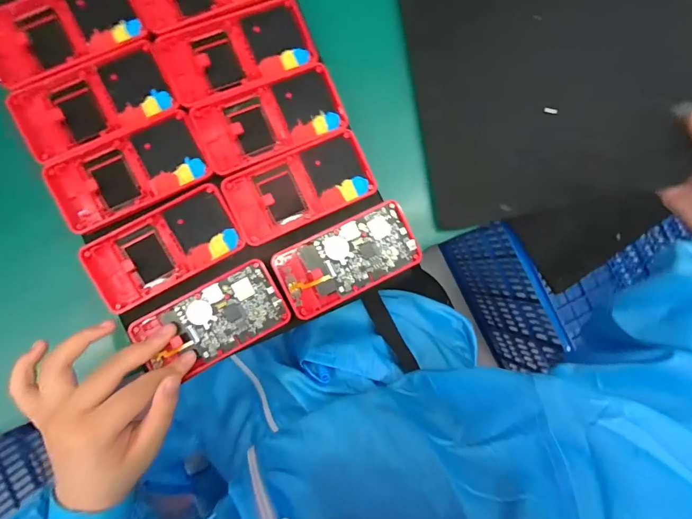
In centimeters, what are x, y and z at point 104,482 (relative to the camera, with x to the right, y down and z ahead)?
(-17.4, 16.1, 26.4)

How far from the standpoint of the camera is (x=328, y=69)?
1.086ft

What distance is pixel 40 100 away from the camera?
0.301m

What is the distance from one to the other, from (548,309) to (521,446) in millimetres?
599

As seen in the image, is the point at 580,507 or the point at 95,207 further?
the point at 95,207

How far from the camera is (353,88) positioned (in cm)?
33.6

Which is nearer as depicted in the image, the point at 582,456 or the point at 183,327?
the point at 582,456

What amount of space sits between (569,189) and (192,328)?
0.371 meters

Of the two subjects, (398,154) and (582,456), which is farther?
(398,154)

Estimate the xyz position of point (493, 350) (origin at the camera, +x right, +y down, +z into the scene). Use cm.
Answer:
(45.6, 28.2, 112.8)

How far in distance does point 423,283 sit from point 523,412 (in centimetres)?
39.9

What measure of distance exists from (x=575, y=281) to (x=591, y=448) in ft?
2.083

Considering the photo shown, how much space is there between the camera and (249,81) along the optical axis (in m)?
0.312

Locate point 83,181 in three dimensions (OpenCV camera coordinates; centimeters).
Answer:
(-21.6, -6.4, 30.1)

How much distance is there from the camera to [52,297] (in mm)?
498

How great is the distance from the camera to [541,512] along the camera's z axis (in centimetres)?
19.5

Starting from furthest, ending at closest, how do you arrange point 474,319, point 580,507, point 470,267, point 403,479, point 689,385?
point 474,319 > point 470,267 > point 689,385 > point 403,479 > point 580,507

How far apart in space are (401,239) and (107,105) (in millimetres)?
274

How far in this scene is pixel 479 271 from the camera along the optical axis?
3.207ft

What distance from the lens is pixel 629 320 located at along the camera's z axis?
0.337 metres

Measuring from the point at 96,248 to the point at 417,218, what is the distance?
0.934 ft

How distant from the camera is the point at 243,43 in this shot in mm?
318

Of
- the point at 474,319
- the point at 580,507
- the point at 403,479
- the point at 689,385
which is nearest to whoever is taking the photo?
the point at 580,507
